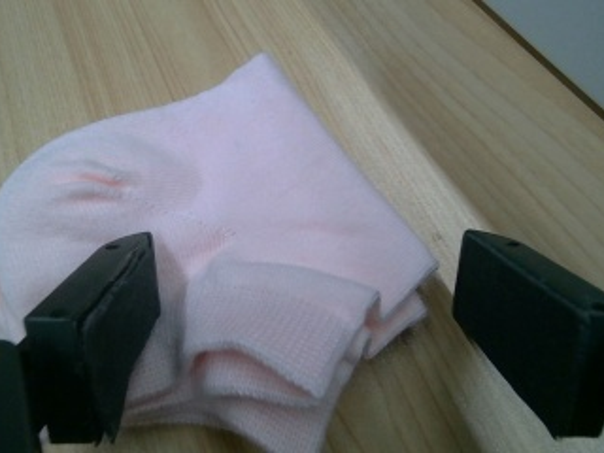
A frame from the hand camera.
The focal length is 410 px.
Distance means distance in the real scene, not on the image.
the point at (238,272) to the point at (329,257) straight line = 2.0 cm
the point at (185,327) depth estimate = 7.6 cm
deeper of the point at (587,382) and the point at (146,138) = the point at (146,138)
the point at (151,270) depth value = 8.0 cm
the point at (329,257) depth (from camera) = 8.8 cm
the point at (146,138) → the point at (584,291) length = 9.3 cm
